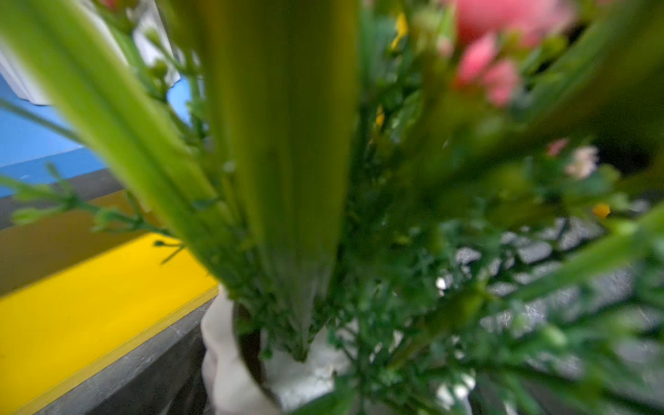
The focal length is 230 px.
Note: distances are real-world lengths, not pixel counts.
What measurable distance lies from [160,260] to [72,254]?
81 millimetres

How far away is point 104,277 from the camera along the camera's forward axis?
0.198 metres

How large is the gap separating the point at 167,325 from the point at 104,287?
0.220 ft

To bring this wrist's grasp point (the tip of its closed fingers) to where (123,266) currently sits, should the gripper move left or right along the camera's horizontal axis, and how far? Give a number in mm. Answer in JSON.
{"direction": "left", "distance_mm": 188}

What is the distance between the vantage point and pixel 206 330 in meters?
0.083

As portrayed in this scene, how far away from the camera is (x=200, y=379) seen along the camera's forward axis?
0.083 metres

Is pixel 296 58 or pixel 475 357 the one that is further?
pixel 475 357

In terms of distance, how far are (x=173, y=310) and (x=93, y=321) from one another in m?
0.054

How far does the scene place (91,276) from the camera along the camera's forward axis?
198 mm

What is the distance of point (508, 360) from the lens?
53 millimetres

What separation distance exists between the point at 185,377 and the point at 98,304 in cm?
17.8

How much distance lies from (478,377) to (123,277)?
0.852ft

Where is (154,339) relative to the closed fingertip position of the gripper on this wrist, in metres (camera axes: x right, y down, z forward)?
(-0.135, 0.046, 0.078)

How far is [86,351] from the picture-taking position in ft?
0.524

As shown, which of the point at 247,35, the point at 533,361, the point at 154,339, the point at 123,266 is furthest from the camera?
the point at 123,266

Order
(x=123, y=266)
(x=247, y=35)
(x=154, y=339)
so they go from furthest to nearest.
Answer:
(x=123, y=266) → (x=154, y=339) → (x=247, y=35)

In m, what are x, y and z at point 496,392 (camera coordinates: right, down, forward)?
(0.053, 0.059, 0.076)

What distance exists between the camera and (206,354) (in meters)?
0.083

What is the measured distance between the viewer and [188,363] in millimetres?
75

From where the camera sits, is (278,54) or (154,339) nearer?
(278,54)

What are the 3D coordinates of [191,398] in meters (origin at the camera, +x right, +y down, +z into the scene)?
(-0.050, 0.064, 0.080)

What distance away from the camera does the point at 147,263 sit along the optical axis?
0.211 meters

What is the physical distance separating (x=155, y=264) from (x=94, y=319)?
0.050 metres

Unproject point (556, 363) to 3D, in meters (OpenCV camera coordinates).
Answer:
(0.050, 0.035, 0.053)

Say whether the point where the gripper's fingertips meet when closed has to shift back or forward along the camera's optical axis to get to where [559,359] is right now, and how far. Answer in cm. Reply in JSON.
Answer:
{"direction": "back", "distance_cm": 4.1}

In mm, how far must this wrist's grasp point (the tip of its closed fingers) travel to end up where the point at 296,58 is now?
93
